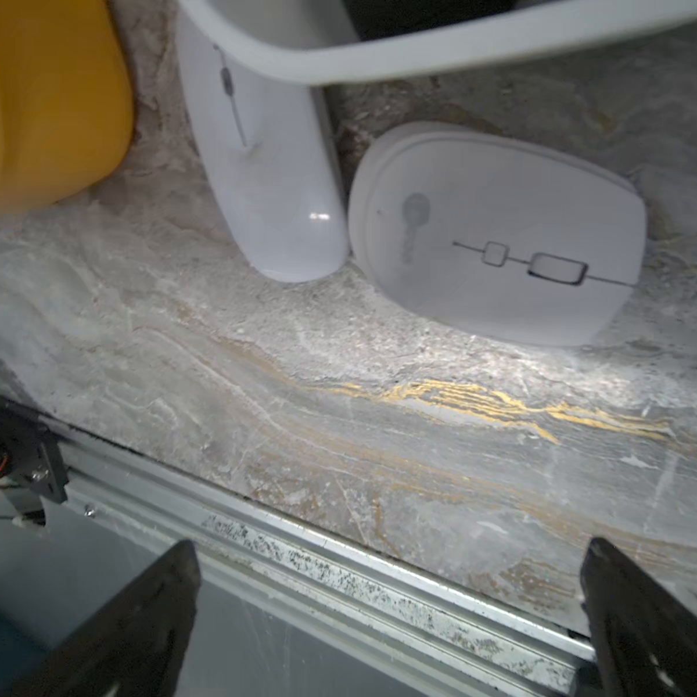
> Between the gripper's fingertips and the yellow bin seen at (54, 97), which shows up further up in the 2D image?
the yellow bin seen at (54, 97)
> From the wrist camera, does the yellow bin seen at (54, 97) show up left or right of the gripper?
left
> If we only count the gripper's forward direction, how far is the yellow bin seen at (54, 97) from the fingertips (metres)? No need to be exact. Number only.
0.12
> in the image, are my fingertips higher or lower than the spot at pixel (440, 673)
higher
